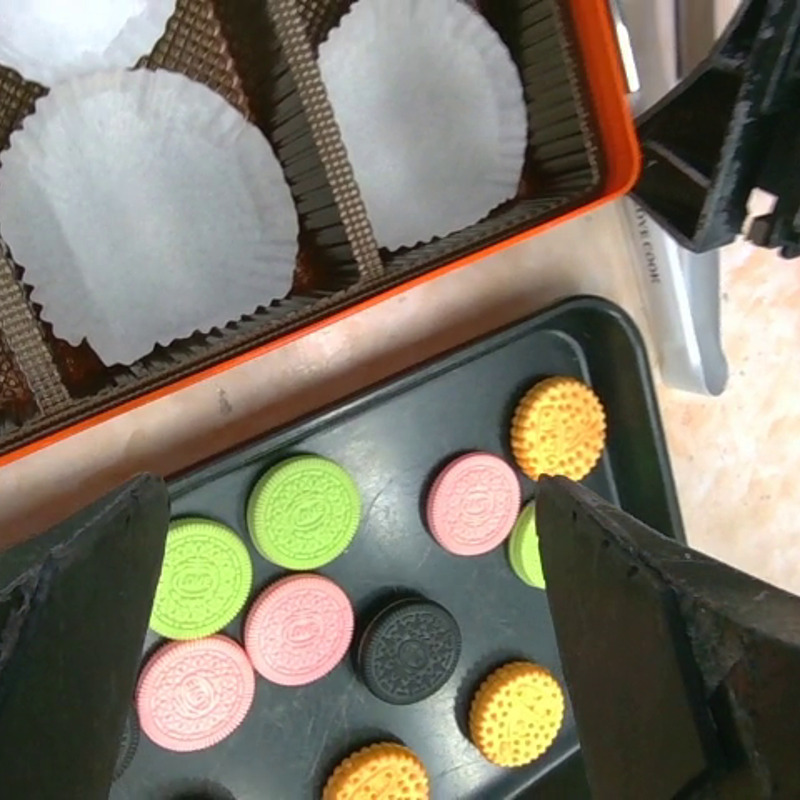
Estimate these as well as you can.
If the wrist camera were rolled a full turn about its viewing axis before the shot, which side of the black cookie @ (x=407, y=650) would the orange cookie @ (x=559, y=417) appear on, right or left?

right

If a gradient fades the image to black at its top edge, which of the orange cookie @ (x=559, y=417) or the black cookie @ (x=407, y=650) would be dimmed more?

the orange cookie

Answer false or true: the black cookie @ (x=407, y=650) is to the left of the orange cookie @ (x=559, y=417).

true

